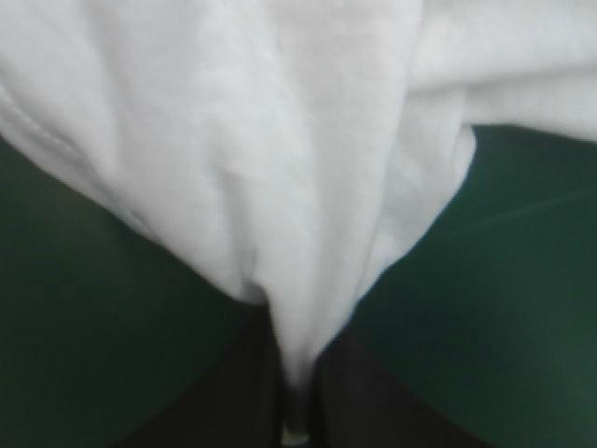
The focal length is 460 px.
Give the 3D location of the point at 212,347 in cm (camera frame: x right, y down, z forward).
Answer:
(-2.2, 3.9, 12.3)

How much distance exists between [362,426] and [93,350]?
0.299 feet

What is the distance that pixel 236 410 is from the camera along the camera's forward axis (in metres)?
0.067

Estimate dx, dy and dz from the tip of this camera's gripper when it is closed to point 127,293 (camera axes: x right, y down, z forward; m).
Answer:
(-0.045, -0.008, 0.000)

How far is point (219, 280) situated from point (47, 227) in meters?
0.044

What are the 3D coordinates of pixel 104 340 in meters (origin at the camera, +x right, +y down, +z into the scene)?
(-0.051, 0.038, 0.126)

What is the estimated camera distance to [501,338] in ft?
0.381

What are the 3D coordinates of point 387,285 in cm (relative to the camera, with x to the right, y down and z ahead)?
(2.3, 2.1, 11.4)

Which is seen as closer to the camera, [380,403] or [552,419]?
[380,403]

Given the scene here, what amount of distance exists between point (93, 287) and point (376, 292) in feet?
0.238

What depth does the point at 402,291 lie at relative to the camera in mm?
115

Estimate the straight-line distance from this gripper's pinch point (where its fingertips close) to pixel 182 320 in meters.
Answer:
0.031

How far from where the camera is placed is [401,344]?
11.7 centimetres

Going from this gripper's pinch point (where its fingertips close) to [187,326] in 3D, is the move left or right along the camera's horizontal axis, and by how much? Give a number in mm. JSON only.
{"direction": "left", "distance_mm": 30}

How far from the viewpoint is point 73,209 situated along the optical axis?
0.112 m

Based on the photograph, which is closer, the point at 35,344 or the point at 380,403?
the point at 380,403

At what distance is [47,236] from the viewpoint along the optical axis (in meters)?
0.115

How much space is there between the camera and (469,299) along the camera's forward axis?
114mm

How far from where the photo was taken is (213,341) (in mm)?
123

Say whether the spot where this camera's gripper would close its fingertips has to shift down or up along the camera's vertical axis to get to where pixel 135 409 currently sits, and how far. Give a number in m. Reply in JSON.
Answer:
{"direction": "down", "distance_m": 0.027}

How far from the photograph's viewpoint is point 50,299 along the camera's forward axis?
12.2 centimetres

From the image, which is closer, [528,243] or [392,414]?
[392,414]

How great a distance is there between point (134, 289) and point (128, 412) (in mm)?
39

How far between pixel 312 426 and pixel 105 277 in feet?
0.206
